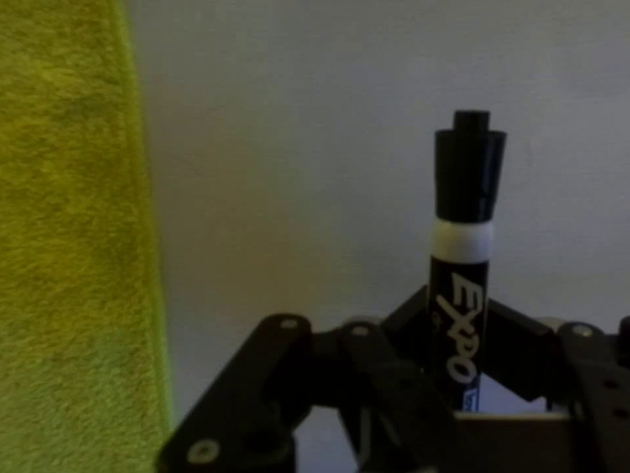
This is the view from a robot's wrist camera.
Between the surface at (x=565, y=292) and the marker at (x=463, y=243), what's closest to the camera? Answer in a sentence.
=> Out of the surface at (x=565, y=292) and the marker at (x=463, y=243), closest to the camera is the marker at (x=463, y=243).
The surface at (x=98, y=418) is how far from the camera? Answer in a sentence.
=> The range from the camera to the surface at (x=98, y=418) is 20.3 centimetres.
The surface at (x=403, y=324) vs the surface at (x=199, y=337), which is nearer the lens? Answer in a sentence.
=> Of the two, the surface at (x=403, y=324) and the surface at (x=199, y=337), the one nearest the camera is the surface at (x=403, y=324).
